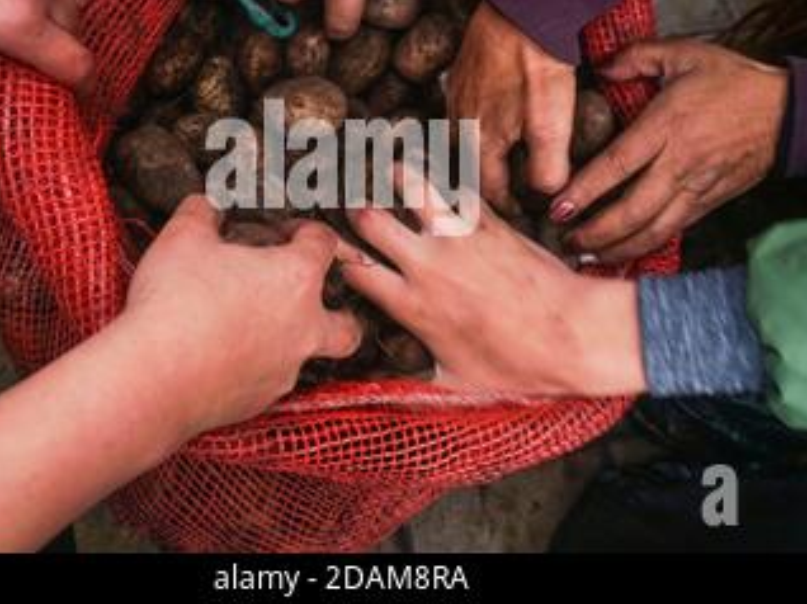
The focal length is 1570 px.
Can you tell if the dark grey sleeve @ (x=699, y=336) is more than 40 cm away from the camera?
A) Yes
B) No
A
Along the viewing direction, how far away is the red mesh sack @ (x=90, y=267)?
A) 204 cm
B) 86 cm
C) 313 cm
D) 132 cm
B
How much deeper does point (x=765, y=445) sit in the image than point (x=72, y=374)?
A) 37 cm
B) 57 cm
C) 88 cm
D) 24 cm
A
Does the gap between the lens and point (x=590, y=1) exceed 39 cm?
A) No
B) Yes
B
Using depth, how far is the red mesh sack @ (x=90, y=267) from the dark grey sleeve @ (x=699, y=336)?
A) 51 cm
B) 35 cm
B
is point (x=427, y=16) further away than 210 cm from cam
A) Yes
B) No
B
